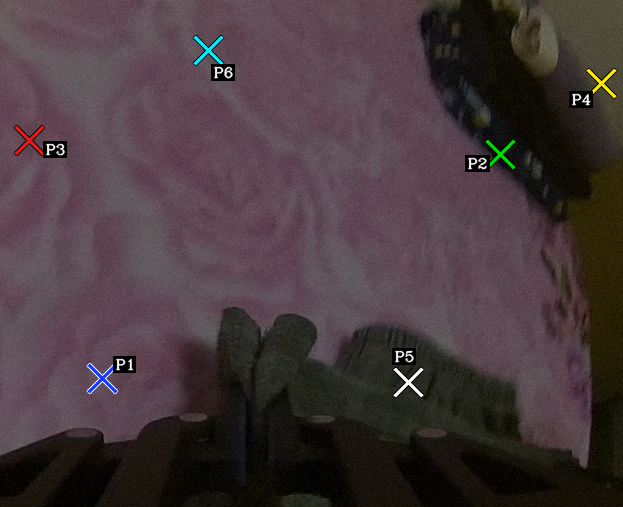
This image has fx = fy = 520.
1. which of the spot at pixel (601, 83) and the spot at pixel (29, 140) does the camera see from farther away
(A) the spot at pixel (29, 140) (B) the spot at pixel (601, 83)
(B)
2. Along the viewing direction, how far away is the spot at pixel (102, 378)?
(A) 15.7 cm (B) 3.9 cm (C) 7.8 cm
(A)
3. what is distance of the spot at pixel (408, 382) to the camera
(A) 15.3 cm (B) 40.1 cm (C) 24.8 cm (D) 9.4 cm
(C)
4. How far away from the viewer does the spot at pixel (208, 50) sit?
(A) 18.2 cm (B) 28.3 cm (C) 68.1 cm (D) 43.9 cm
(B)
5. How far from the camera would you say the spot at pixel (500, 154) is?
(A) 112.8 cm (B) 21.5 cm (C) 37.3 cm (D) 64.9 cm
(D)
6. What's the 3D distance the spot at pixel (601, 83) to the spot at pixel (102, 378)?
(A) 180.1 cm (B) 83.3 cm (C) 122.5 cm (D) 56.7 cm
(A)
